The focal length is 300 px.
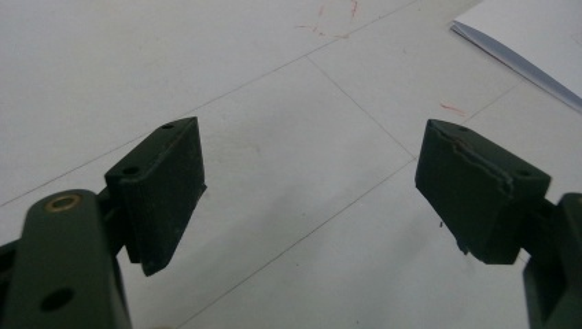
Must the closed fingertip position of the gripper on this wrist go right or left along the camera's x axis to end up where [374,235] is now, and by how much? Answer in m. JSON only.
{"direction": "right", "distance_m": 0.032}

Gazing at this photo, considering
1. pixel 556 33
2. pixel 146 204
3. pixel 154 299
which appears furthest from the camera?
pixel 556 33

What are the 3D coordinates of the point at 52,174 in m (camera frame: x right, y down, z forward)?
(-0.117, 0.005, 0.145)

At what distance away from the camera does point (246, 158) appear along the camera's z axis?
0.491 ft

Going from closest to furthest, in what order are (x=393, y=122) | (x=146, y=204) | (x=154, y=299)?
(x=146, y=204) → (x=154, y=299) → (x=393, y=122)

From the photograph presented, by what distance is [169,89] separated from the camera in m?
0.17

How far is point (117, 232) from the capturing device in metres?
0.07

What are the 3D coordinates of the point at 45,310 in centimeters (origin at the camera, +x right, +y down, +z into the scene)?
(-3.8, 2.3, 4.6)

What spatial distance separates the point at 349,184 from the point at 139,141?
11.0cm

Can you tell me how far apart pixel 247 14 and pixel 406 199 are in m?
0.16

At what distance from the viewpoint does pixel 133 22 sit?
0.665 feet

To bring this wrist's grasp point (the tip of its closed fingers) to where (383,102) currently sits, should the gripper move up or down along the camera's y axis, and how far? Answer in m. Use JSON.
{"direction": "up", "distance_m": 0.031}

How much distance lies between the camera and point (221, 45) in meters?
0.19

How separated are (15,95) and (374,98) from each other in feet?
0.67

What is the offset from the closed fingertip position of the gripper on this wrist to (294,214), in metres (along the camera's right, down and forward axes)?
(-0.003, 0.027, 0.027)

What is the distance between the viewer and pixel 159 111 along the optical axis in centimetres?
16.4

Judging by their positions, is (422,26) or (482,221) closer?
(482,221)

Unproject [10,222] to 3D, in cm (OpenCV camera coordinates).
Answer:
(-12.6, 2.6, 13.3)

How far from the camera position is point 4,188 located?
0.461 feet

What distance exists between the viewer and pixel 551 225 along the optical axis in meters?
0.07

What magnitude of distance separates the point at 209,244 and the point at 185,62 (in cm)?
11.6

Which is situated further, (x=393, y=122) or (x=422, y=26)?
(x=422, y=26)

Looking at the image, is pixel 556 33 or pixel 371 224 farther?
pixel 556 33

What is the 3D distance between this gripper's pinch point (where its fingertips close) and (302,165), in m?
0.04

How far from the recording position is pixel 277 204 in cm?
13.7

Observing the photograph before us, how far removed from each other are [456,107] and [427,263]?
91mm

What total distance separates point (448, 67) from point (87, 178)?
0.21 metres
